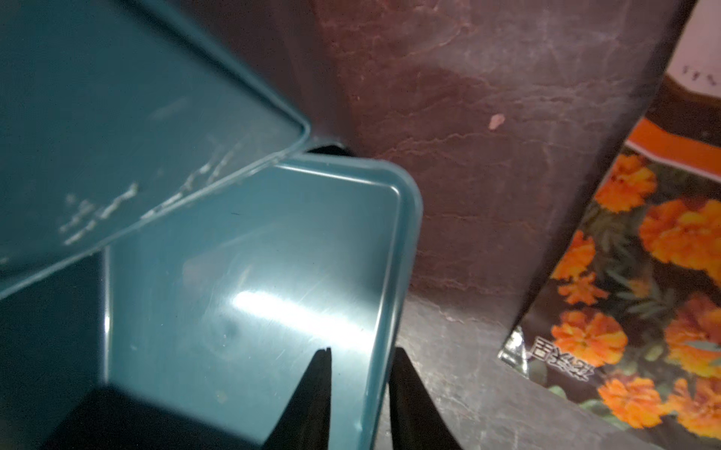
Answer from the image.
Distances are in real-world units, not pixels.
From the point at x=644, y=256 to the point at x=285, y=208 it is sixteen centimetres.
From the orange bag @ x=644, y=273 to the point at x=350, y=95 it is fifteen centimetres.
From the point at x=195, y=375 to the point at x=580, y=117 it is twenty-four centimetres.
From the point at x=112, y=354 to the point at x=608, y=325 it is twenty-eight centimetres.
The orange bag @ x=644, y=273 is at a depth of eleven centimetres.
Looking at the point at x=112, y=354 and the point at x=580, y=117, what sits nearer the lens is the point at x=580, y=117.
